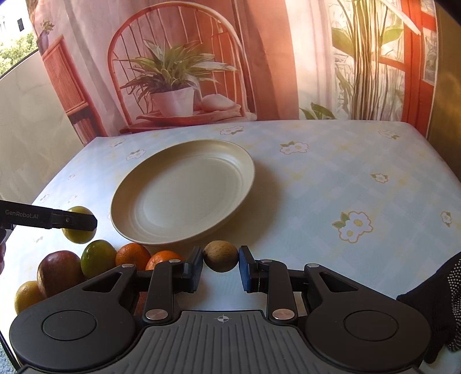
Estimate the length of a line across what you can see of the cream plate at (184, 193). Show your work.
Physical size ≈ 18.7 cm
Opposite edges: (117, 231), (249, 154)
Size in pixels = √((249 - 117)² + (231 - 154)²) = 153 px
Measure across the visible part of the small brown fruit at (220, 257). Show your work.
Physical size ≈ 2.1 cm
Opposite edges: (219, 240), (221, 272)
Size in pixels = √((221 - 219)² + (272 - 240)²) = 32 px
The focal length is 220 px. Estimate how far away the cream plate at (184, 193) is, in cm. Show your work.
Distance = focal length × physical size / size in pixels = 220 × 18.7 / 153 = 26.9 cm
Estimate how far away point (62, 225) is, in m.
0.163
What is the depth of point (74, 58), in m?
0.460
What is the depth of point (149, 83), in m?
0.509
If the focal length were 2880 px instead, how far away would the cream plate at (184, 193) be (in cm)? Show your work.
Distance = focal length × physical size / size in pixels = 2880 × 18.7 / 153 = 352.0 cm
